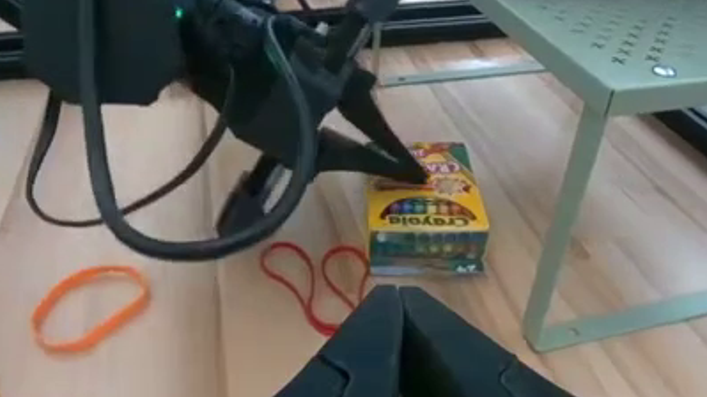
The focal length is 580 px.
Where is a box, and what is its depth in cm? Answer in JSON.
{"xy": [429, 224], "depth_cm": 34.6}
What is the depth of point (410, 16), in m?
0.638
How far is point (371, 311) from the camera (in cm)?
9.1
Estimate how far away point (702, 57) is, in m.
0.240
